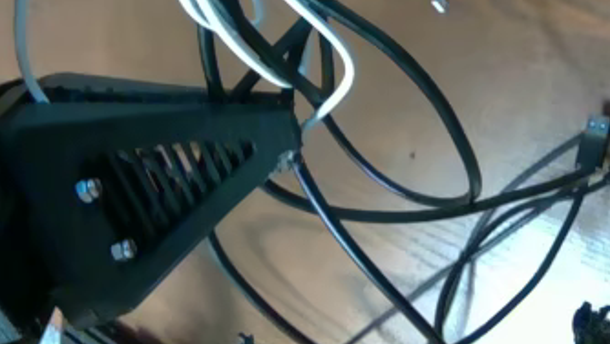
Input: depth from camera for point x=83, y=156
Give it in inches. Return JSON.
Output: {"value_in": 6.9}
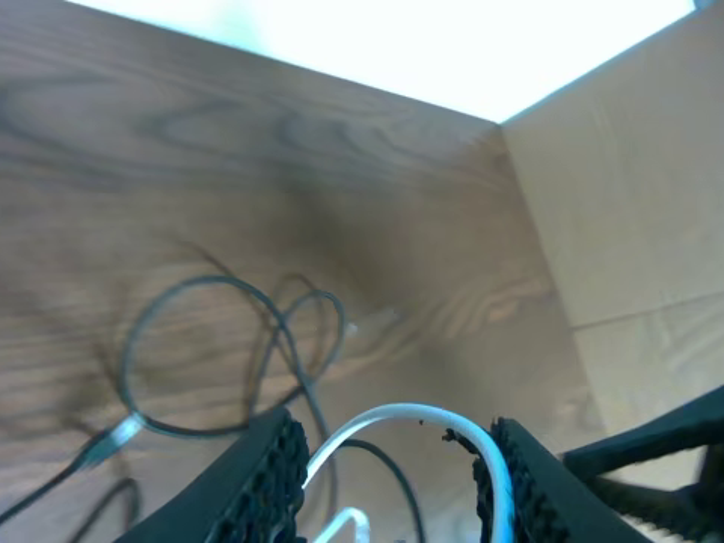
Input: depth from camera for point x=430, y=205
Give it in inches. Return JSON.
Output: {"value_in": 26.5}
